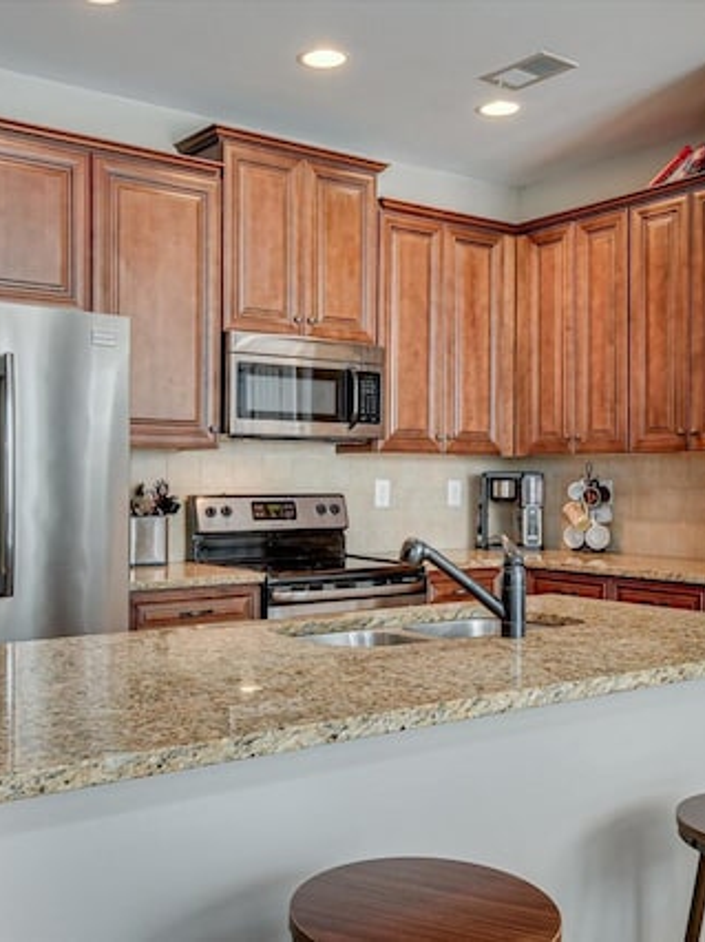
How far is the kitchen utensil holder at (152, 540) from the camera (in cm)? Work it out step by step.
Edge pixels: (149, 514), (149, 566)
Physical size ≈ 19.8 cm
Apparent size = 566 − 514 = 52 px
Focal length ≈ 1030 px
Distance = focal length × physical size ÷ apparent size = 1030 × 19.8 ÷ 52 = 392.2 cm
